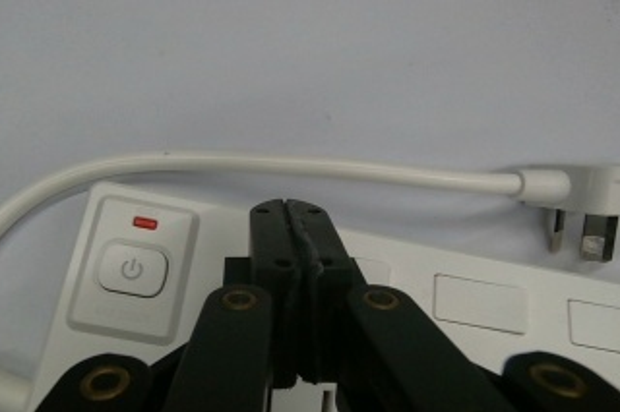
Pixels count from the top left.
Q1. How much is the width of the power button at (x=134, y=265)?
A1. 1.3 centimetres

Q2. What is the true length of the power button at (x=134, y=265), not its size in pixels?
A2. 1.8 centimetres

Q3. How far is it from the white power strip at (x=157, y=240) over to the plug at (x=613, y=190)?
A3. 14.2 centimetres

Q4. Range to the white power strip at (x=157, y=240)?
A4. 11.9 centimetres

